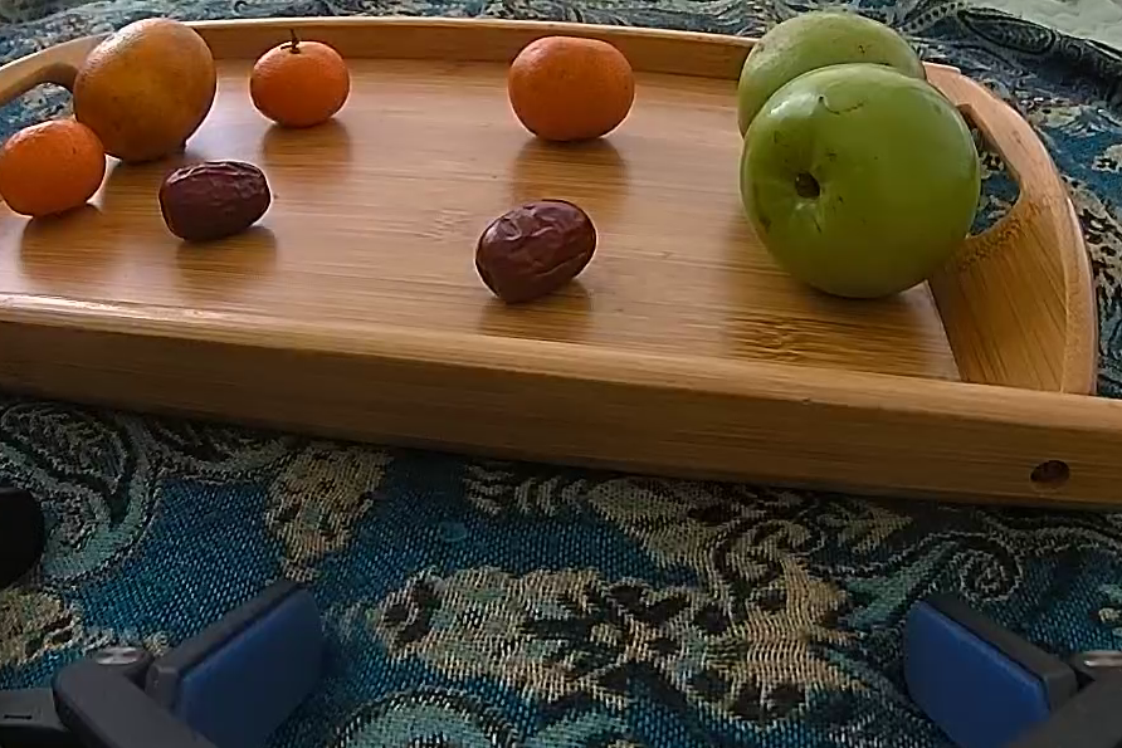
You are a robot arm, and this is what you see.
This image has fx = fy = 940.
the green apple at x=860, y=174 grasp width: 5.5 centimeters
camera range to the green apple at x=860, y=174: 19.7 centimeters
the larger orange at x=147, y=82 distance from viewpoint: 26.2 centimeters
the wooden tray at x=364, y=343 depth (from camera): 17.0 centimeters
